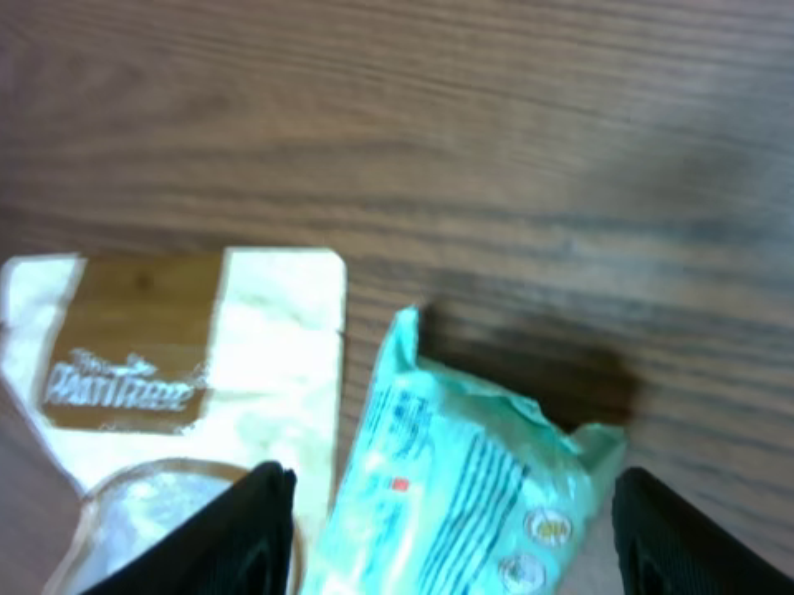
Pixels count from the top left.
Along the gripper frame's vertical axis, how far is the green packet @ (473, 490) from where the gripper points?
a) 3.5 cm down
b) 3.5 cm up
a
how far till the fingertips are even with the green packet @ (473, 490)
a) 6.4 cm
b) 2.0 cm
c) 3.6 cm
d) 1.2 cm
c
